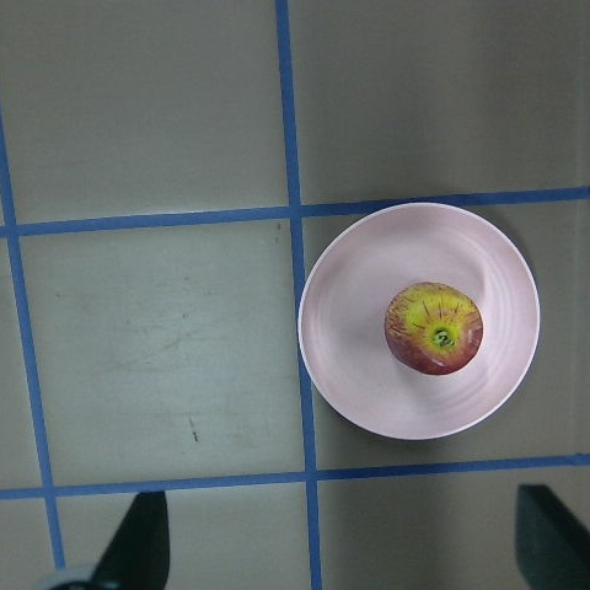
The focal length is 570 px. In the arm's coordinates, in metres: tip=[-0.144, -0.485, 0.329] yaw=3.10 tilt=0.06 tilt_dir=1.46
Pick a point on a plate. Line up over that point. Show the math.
Plate: pixel (401, 246)
Where the gripper would land: (310, 304)
Error right in the image ≈ 0.077 m
Error up in the image ≈ 0.045 m
Image right, in the arm's axes = (cos(yaw), sin(yaw)) = (cos(3.10), sin(3.10)) = (-0.999, 0.042)
Image up, in the arm's axes = (-sin(yaw), cos(yaw)) = (-0.042, -0.999)
Move = error right × image right + error up × image up = 0.077 × (-0.999, 0.042) + 0.045 × (-0.042, -0.999) = (-0.079, -0.042) m
New position = tip + move = (-0.144, -0.485) + (-0.079, -0.042) = (-0.223, -0.527) m
Distance to move = √((-0.079)² + (-0.042)²) = 0.089 m
Lined up before the move (within 0.02 m)? 0.089 ≥ 0.02, so no
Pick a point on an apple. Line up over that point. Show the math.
Apple: pixel (433, 326)
Where the gripper would land: (310, 304)
Error right in the image ≈ 0.090 m
Error up in the image ≈ -0.009 m
Image right, in the arm's axes = (cos(yaw), sin(yaw)) = (cos(3.10), sin(3.10)) = (-0.999, 0.042)
Image up, in the arm's axes = (-sin(yaw), cos(yaw)) = (-0.042, -0.999)
Move = error right × image right + error up × image up = 0.090 × (-0.999, 0.042) + (-0.009) × (-0.042, -0.999) = (-0.090, 0.013) m
New position = tip + move = (-0.144, -0.485) + (-0.090, 0.013) = (-0.234, -0.472) m
Distance to move = √((-0.090)² + 0.013²) = 0.091 m
Lined up before the move (within 0.02 m)? 0.091 ≥ 0.02, so no
